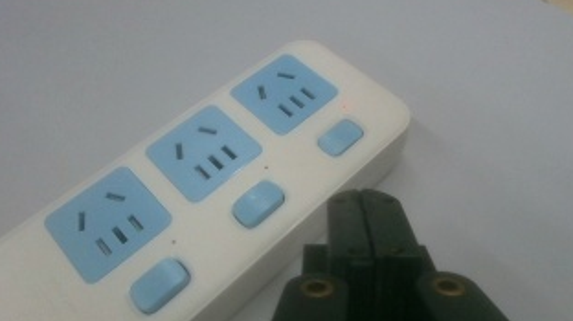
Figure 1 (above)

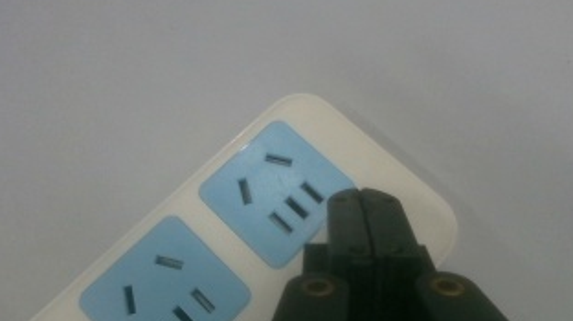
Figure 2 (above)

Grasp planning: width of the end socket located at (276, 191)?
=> approximately 3.4 cm
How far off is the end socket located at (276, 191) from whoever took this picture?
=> approximately 11.7 cm
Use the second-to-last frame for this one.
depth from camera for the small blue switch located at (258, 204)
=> approximately 14.1 cm
